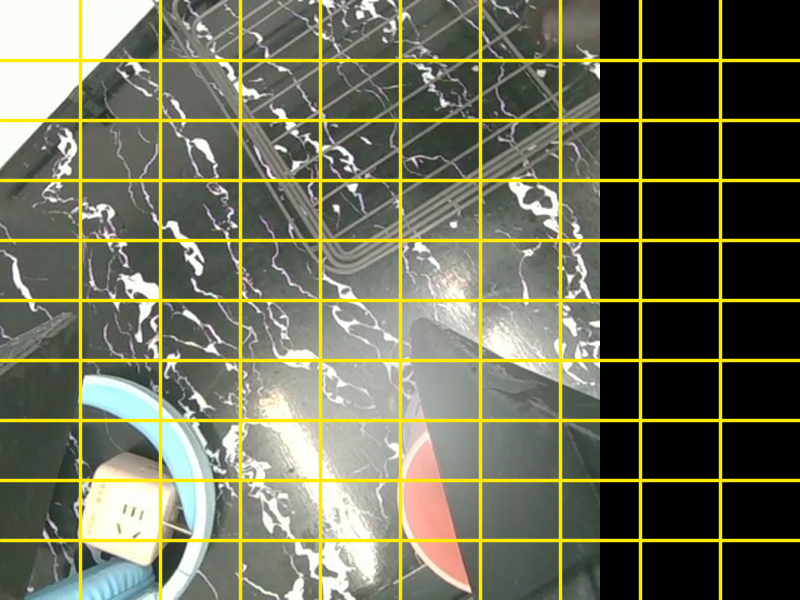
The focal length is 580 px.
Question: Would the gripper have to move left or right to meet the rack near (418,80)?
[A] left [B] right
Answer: B

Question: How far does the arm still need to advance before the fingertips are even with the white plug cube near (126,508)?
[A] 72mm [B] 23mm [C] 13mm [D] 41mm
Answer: D

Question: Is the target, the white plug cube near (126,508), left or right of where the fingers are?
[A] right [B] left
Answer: B

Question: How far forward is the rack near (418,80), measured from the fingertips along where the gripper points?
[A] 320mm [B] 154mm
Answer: A

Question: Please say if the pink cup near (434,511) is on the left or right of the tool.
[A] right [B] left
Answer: A

